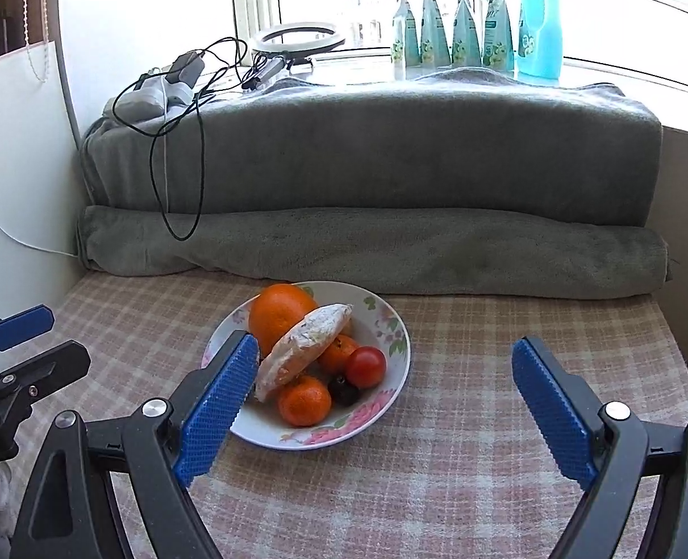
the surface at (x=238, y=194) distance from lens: 41.7 cm
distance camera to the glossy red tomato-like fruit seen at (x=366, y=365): 25.9 cm
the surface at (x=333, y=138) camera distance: 34.5 cm
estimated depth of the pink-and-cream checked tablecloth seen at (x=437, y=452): 23.4 cm
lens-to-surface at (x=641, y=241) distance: 27.8 cm
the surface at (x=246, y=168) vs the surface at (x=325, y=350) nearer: the surface at (x=325, y=350)
